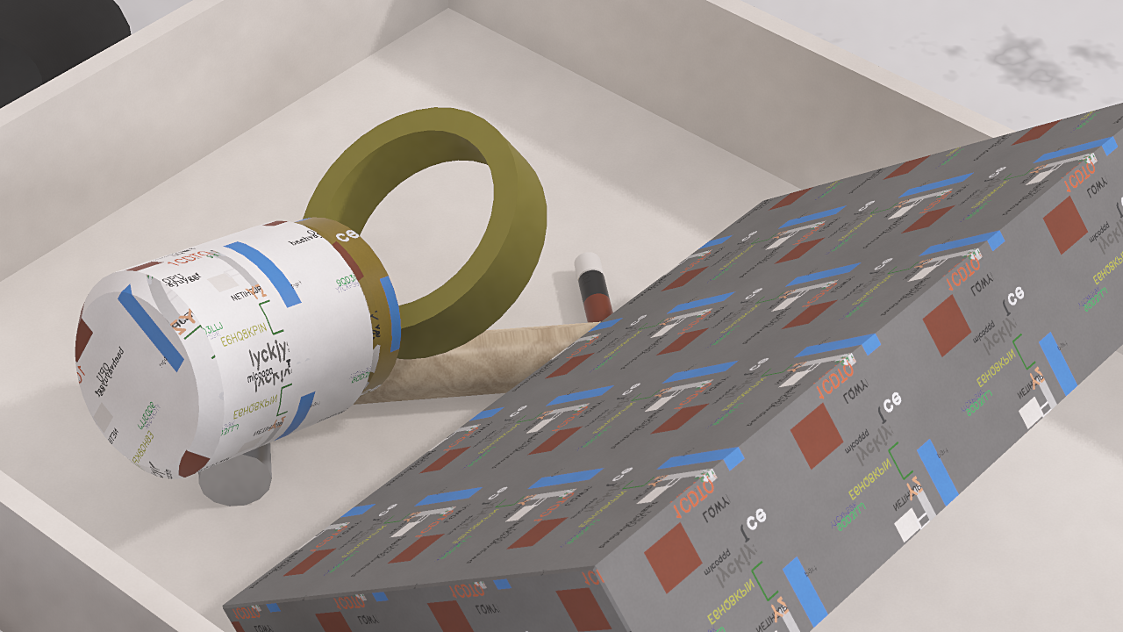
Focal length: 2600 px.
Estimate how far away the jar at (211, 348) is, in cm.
92.7
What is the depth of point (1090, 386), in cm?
102.1
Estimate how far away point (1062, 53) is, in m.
1.199
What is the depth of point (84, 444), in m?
0.994
